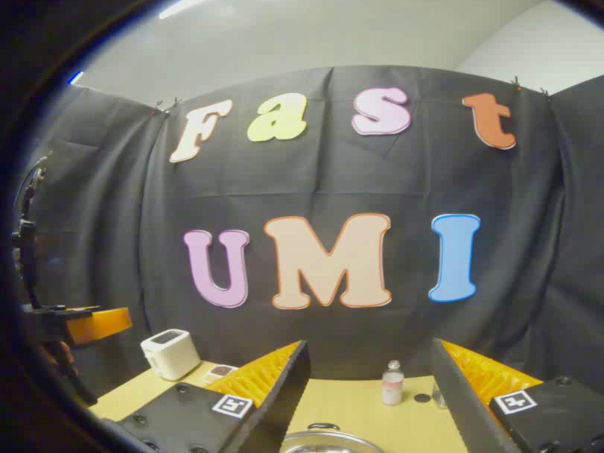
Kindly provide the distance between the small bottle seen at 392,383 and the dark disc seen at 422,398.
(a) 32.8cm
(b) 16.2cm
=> b
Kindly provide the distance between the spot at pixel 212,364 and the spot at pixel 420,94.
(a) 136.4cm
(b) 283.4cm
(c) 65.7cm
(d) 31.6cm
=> a
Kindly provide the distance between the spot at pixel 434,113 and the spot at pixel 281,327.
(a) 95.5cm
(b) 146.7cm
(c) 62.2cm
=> a
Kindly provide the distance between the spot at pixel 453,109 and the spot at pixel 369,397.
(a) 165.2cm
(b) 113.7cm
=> b
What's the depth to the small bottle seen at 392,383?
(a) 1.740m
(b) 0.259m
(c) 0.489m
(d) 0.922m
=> c
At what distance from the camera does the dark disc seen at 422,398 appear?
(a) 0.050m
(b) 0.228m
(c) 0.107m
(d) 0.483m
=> d
